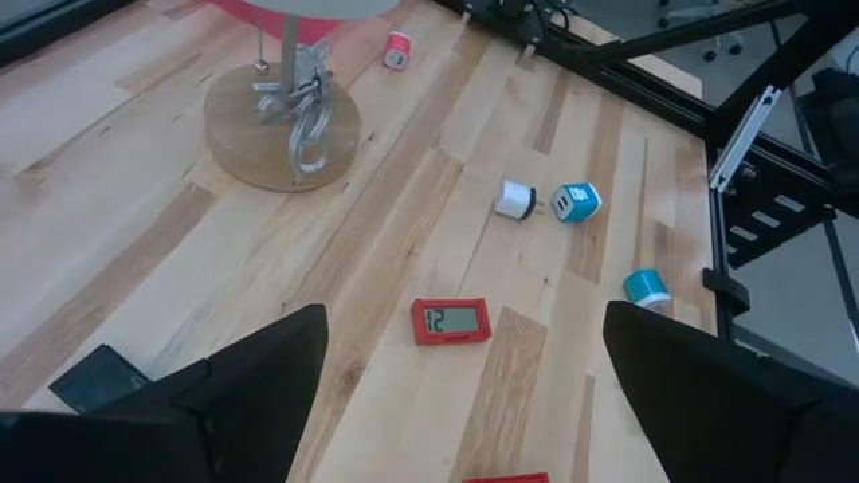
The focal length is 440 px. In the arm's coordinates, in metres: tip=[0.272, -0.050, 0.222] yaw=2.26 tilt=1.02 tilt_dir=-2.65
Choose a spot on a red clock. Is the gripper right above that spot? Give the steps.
Red clock: pixel (448, 321)
Going straight down, the gripper lands at: (344, 477)
Gap right in the picture ≈ 0.070 m
Gap up in the picture ≈ 0.118 m
Picture right, in the arm's axes = (cos(yaw), sin(yaw)) = (cos(2.26), sin(2.26)) = (-0.636, 0.772)
Picture up, in the arm's axes = (-sin(yaw), cos(yaw)) = (-0.772, -0.636)
Move = gap right × picture right + gap up × picture up = 0.070 × (-0.636, 0.772) + 0.118 × (-0.772, -0.636) = (-0.136, -0.021) m
Target = tip + move = (0.272, -0.050) + (-0.136, -0.021) = (0.136, -0.071) m
Distance to move = √((-0.136)² + (-0.021)²) = 0.138 m
Lined up (within 0.02 m)? 0.138 ≥ 0.02, so no
